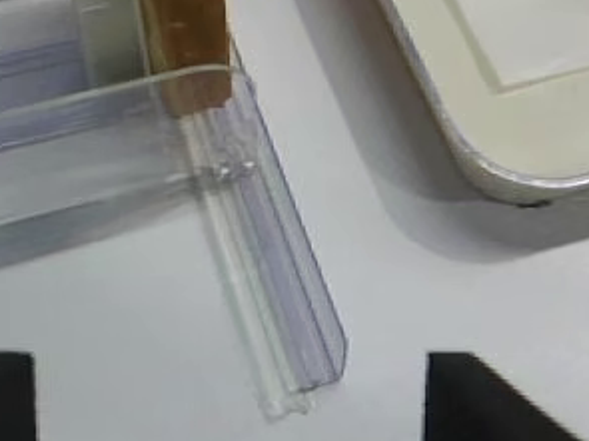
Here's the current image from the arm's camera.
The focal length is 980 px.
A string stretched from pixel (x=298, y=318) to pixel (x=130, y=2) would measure 108 millimeters.
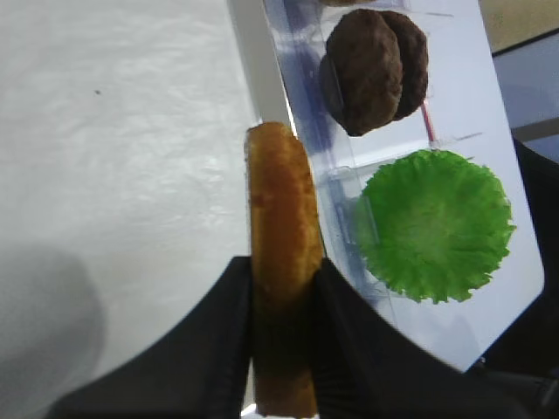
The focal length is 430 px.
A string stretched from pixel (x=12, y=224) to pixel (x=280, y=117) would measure 180 millimeters.
